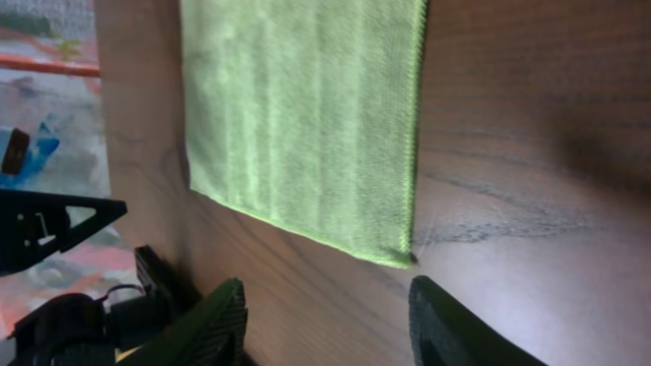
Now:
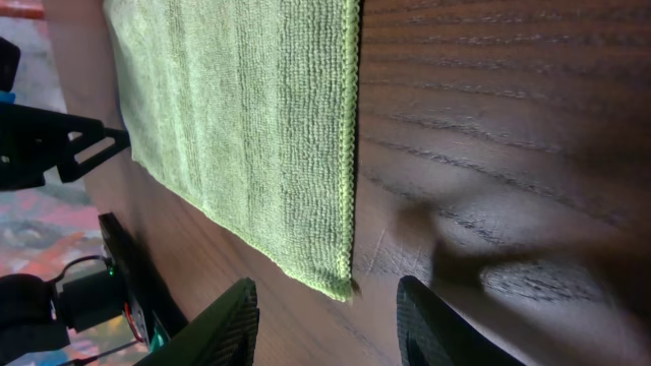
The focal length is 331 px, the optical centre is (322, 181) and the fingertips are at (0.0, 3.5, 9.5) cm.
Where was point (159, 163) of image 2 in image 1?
[223, 188]
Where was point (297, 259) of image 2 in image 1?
[368, 240]
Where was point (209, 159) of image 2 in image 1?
[282, 176]
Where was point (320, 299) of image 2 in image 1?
[381, 276]
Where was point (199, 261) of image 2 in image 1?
[256, 272]
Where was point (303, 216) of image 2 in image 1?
[374, 205]
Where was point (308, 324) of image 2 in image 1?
[369, 301]
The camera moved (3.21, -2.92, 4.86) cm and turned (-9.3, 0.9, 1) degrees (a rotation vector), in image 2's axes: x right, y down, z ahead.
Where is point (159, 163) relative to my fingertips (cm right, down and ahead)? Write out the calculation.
In image 1: (223, 188)
Lens distortion: small
Without the rotation = (223, 188) rotated by (9.3, -0.9, -1) degrees = (216, 136)
Disparity in x = 216 - 159 = 57 px
Pixels from centre = 216 - 322 = -106 px
Depth = (focal length * move right - pixels from centre * move ahead) / disparity = (331 * 3.21 - (-106) * 4.86) / 57 = (1062.51 - (-515.16)) / 57 = 1577.67 / 57 = 27.7 cm
Right of the camera: about -13.8 cm
Down from the camera: about -1.5 cm
Offset = (right, down, depth) - fingertips = (-13.8, -1.5, 27.7) - (0.0, 3.5, 9.5) = (-13.8, -5.0, 18.2) cm
Between the fingers? no
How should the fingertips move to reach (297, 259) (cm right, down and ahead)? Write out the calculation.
In image 1: (368, 240)
Lens distortion: small
Without the rotation = (368, 240) rotated by (9.3, -0.9, -1) degrees = (363, 185)
Disparity in y = 185 - 259 = -74 px
Pixels from centre = 185 - 181 = 4 px
Depth = (focal length * move down - pixels from centre * move ahead) / disparity = (331 * (-2.92) - 4 * 4.86) / (-74) = (-966.52 - 19.44) / (-74) = -985.96 / (-74) = 13.3 cm
Right of the camera = (x - centre x) * depth / focal length = (297 - 322) * 13.3 / 331 = -1.0 cm
Down from the camera = (y - centre y) * depth / focal length = (259 - 181) * 13.3 / 331 = 3.1 cm
Offset = (right, down, depth) - fingertips = (-1.0, 3.1, 13.3) - (0.0, 3.5, 9.5) = (-1.0, -0.4, 3.8) cm
Between the fingers? no
